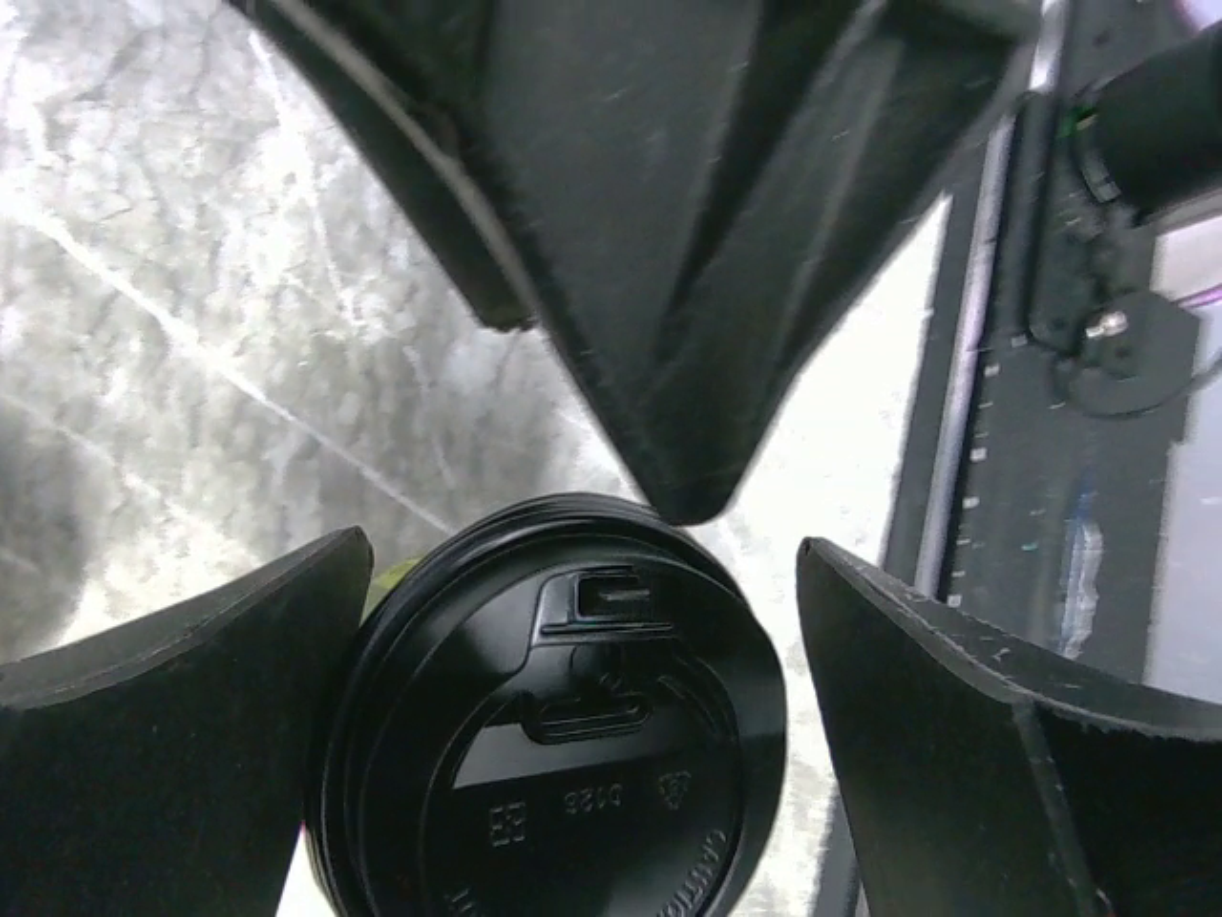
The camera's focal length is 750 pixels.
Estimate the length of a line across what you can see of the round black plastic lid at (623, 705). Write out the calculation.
Actual size ≈ 7.9 cm
Opposite edges: (333, 703), (784, 707)
Size in pixels = √((784 − 333)² + (707 − 703)²) = 451 px
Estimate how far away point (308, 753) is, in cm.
12.1
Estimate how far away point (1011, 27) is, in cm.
7.6
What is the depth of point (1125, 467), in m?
0.338
